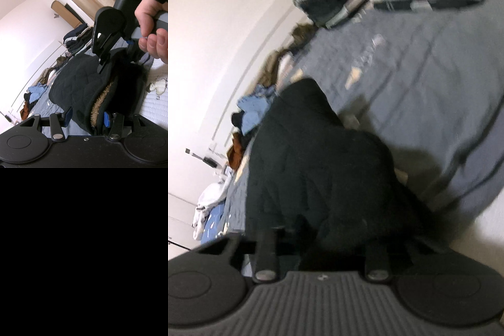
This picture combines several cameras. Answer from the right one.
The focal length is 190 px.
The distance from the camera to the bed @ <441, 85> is 163 millimeters.
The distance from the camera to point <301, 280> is 51 millimeters.
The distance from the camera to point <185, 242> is 1623 millimeters.
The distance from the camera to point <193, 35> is 1135 millimeters.
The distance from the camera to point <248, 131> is 1140 millimeters.
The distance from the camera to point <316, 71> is 559 millimeters.
